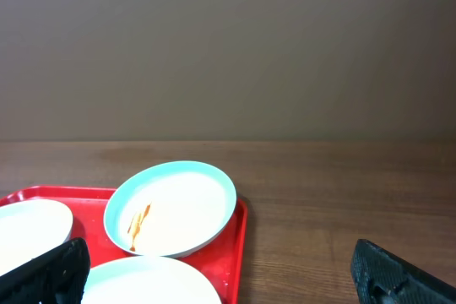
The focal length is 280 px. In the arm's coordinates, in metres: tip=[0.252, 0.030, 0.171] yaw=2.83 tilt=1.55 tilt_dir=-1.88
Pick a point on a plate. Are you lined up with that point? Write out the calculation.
Plate: pixel (139, 279)
Going straight down, the gripper lands: below the image
Error right in the image ≈ -0.099 m
Error up in the image ≈ 0.131 m
Image right, in the arm's axes = (cos(yaw), sin(yaw)) = (cos(2.83), sin(2.83)) = (-0.952, 0.307)
Image up, in the arm's axes = (-sin(yaw), cos(yaw)) = (-0.307, -0.952)
Move = error right × image right + error up × image up = -0.099 × (-0.952, 0.307) + 0.131 × (-0.307, -0.952) = (0.054, -0.155) m
Target = tip + move = (0.252, 0.030) + (0.054, -0.155) = (0.306, -0.125) m
Length of the move = √(0.054² + (-0.155)²) = 0.164 m
Lined up (within 0.02 m)? 0.164 ≥ 0.02, so no
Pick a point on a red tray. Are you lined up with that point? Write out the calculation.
Red tray: pixel (216, 260)
Going straight down, the gripper lands: below the image
Error right in the image ≈ -0.018 m
Error up in the image ≈ 0.161 m
Image right, in the arm's axes = (cos(yaw), sin(yaw)) = (cos(2.83), sin(2.83)) = (-0.952, 0.307)
Image up, in the arm's axes = (-sin(yaw), cos(yaw)) = (-0.307, -0.952)
Move = error right × image right + error up × image up = -0.018 × (-0.952, 0.307) + 0.161 × (-0.307, -0.952) = (-0.032, -0.159) m
Target = tip + move = (0.252, 0.030) + (-0.032, -0.159) = (0.220, -0.129) m
Length of the move = √((-0.032)² + (-0.159)²) = 0.162 m
Lined up (within 0.02 m)? 0.162 ≥ 0.02, so no
